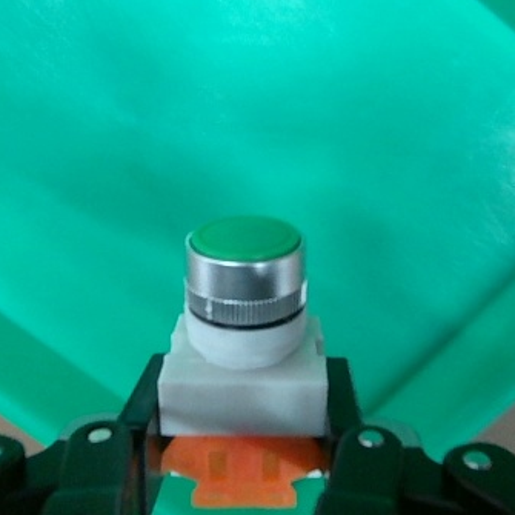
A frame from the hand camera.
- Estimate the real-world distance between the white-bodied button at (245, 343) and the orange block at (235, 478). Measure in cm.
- 3.1 cm
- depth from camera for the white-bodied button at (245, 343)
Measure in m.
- 0.128 m
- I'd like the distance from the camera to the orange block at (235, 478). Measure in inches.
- 5.2 in
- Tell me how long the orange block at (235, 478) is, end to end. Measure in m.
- 0.035 m
